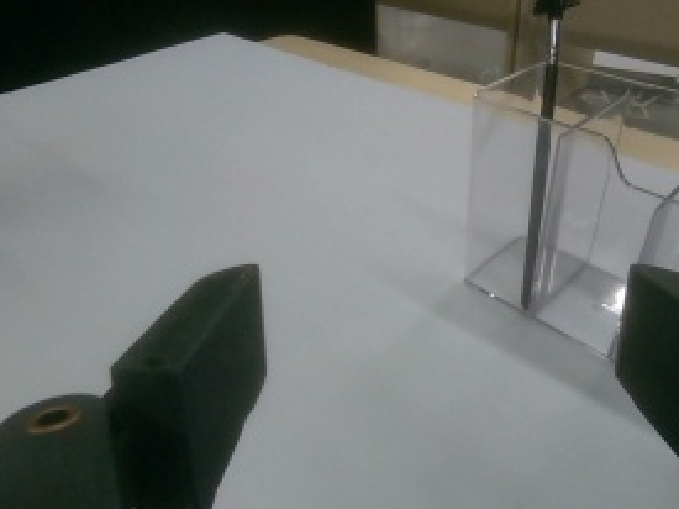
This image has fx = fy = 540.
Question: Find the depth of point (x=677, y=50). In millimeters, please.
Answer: Roughly 1316 millimeters

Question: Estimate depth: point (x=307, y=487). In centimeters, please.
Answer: Roughly 19.8 centimeters

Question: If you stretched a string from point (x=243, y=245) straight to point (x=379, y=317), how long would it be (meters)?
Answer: Roughly 0.101 meters

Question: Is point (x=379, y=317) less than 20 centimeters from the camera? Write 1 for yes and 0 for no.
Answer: 0

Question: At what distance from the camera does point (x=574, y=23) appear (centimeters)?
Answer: Roughly 148.5 centimeters

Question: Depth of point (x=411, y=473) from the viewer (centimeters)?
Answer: Roughly 19.8 centimeters

